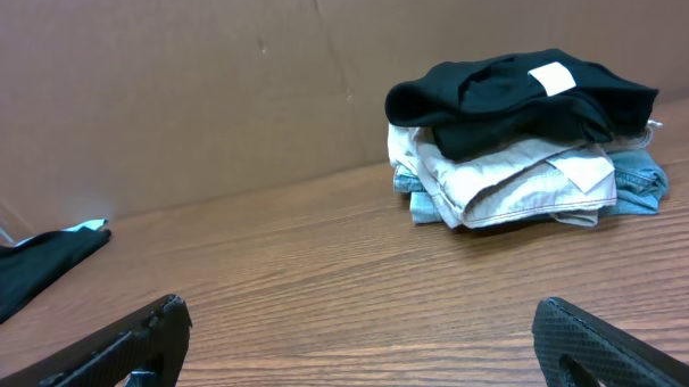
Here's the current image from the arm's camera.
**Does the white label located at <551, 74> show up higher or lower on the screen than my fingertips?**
higher

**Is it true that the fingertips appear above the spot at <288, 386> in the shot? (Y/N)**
Y

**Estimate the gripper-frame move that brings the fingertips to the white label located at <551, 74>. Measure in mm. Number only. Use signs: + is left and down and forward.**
[-172, -21, 273]

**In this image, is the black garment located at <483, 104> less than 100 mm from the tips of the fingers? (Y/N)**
N

